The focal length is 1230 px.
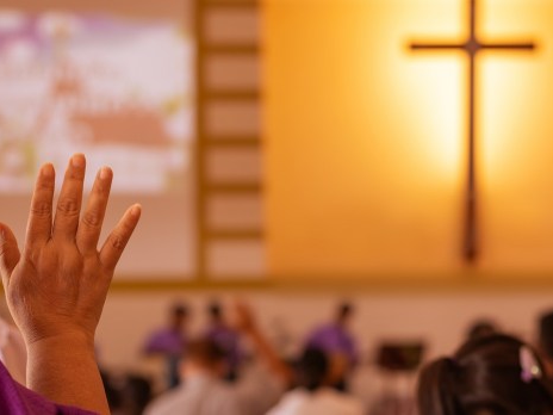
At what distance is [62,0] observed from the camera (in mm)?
11494

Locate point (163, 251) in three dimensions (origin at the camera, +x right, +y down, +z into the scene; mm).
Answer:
(-1067, 412, 11653)

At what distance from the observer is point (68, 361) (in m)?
1.37

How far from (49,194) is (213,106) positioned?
34.7ft

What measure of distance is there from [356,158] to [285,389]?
14.4 ft

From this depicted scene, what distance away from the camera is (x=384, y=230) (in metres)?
12.1

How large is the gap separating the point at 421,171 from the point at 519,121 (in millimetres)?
1118

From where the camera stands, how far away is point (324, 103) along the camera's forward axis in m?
12.1

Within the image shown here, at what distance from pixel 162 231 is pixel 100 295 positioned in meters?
10.3

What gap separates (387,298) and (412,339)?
458 millimetres

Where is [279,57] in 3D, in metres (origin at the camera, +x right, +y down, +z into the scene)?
(0.03, -1.48, 12.20)

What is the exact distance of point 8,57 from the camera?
11.4 m

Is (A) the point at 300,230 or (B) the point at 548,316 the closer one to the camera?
(B) the point at 548,316

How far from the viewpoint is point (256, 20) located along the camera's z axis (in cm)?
1194

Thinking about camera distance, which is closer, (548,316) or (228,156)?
(548,316)

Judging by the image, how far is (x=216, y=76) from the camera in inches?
468

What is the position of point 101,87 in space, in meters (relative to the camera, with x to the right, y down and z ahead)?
(-1.62, -1.11, 11.41)

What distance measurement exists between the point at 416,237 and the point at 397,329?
37.4 inches

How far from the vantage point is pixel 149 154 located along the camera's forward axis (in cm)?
1133

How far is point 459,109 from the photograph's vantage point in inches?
477

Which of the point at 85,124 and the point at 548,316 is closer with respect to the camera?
the point at 548,316
